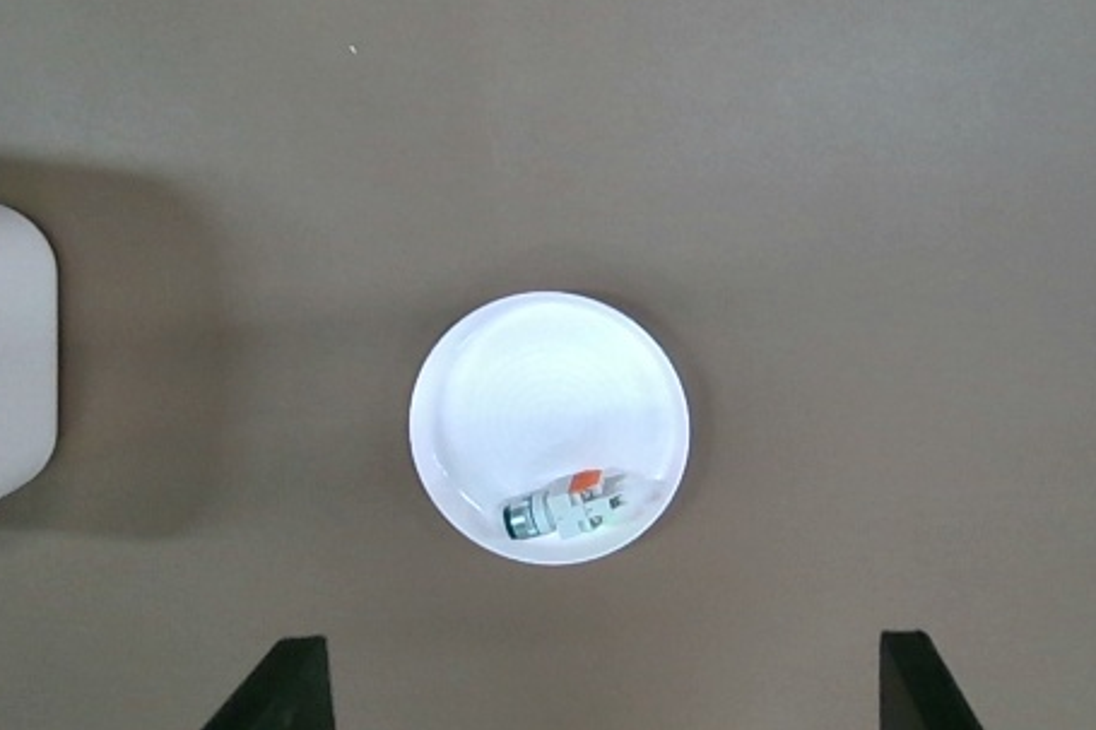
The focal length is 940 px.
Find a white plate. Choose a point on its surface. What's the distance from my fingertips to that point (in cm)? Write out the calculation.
Where the fingertips would meet: at (606, 651), depth ≈ 16.4 cm
White plate: at (548, 386), depth ≈ 62.0 cm
Ahead = object depth - fingertip depth = 62.0 - 16.4 = 45.6 cm
Right of the fingertips ≈ -6.9 cm
Down from the fingertips ≈ -1.0 cm
Distance = √(ahead² + right² + down²) = √(45.6² + (-6.9)² + (-1.0)²) = 46.1 cm
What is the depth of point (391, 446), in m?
0.635
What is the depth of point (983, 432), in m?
0.619
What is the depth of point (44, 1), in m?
0.602
